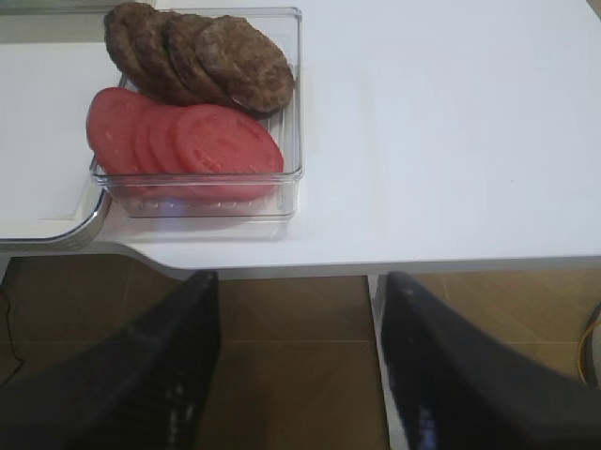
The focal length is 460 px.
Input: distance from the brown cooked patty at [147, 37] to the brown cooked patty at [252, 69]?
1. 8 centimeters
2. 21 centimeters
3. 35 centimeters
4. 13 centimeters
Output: 1. 8 centimeters
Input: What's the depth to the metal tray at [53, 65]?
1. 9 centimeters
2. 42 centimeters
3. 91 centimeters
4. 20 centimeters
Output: 2. 42 centimeters
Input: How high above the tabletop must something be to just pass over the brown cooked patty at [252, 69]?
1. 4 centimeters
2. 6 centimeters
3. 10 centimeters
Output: 2. 6 centimeters
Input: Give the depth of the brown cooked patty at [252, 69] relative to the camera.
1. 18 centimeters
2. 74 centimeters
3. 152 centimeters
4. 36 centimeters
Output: 4. 36 centimeters
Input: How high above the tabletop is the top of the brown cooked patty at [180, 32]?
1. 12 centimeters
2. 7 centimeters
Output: 2. 7 centimeters
